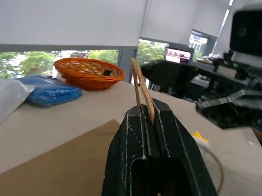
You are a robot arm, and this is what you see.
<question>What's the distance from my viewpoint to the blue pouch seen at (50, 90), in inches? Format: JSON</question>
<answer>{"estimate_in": 17.1}</answer>
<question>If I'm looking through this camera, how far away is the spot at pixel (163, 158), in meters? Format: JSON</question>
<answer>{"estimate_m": 0.059}</answer>
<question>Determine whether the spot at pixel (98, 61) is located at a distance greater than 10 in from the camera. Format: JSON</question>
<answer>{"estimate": true}</answer>
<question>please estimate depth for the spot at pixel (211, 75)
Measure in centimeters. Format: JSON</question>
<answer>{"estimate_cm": 15.3}</answer>
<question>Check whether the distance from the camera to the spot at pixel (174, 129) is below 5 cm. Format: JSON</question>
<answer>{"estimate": false}</answer>
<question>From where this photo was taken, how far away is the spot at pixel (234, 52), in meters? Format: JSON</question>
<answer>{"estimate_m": 0.157}</answer>
